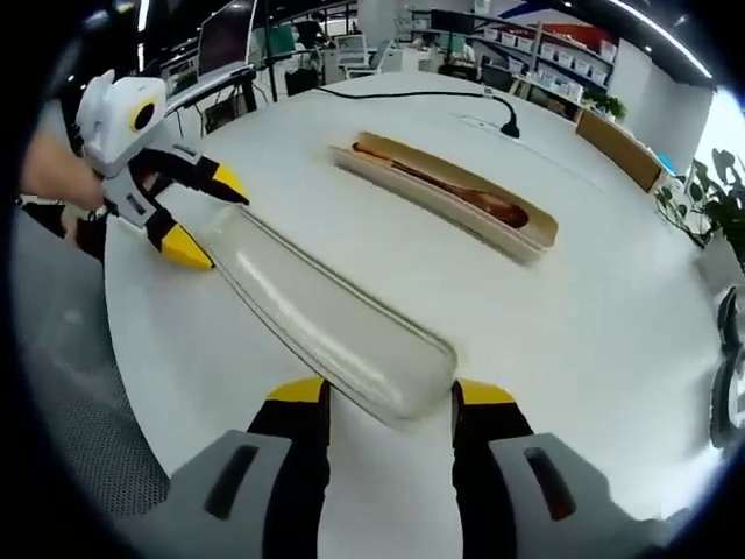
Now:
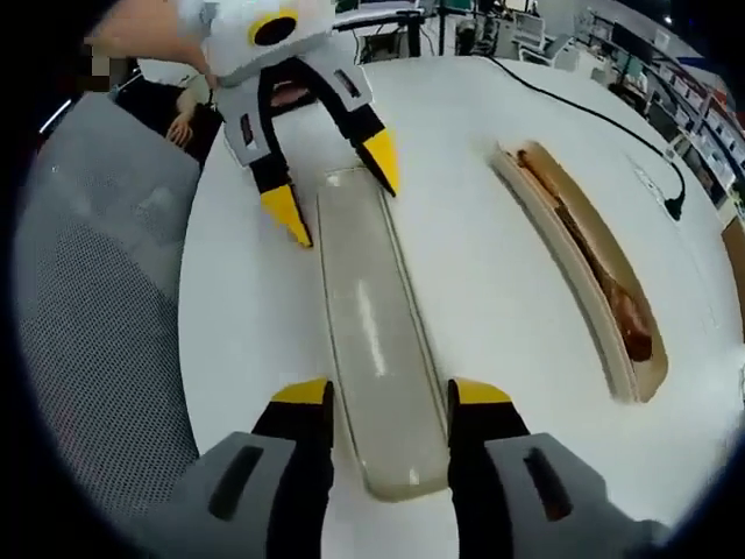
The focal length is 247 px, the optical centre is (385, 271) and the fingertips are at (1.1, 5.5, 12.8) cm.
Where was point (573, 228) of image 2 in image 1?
[413, 171]
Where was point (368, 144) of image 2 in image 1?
[216, 177]
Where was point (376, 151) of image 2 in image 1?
[223, 178]
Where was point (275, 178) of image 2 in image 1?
[166, 227]
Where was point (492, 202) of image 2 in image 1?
[344, 187]
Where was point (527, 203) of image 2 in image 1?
[372, 175]
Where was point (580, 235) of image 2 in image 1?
[420, 173]
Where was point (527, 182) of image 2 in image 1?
[365, 159]
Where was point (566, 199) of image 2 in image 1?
[399, 157]
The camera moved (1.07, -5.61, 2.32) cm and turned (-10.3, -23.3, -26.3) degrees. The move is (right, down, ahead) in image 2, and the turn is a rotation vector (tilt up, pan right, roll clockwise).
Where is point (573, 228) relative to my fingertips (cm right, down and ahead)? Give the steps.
Same point in image 1: (413, 171)
Lens distortion: large, but it mostly cancels out here
Corrected for the turn = (413, 171) rotated by (10.3, 23.3, 26.3) degrees = (603, 147)
Disparity in y = 147 − 228 = -81 px
Pixels from centre = 147 − 271 = -124 px
Depth = (focal length × move down − pixels from centre × move ahead) / disparity = (247 × (-5.61) − (-124) × 2.32) / (-81) = (-1385.67 − (-287.68)) / (-81) = -1097.99 / (-81) = 13.6 cm
Right of the camera ≈ 13.4 cm
Down from the camera ≈ -3.1 cm
Offset = (right, down, depth) − fingertips = (13.4, -3.1, 13.6) − (1.1, 5.5, 12.8) = (12.3, -8.6, 0.8) cm
Would closing now pinch that exact spot? no
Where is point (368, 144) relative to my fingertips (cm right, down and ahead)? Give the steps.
Same point in image 1: (216, 177)
Lens distortion: too large to triangulate
Depth by eye ≈ 14.7 cm
Right of the camera ≈ -1.1 cm
Down from the camera ≈ -8.3 cm
Offset = (right, down, depth) − fingertips = (-1.1, -8.3, 14.7) − (1.1, 5.5, 12.8) = (-2.2, -13.8, 1.9) cm
Would closing now pinch that exact spot? no
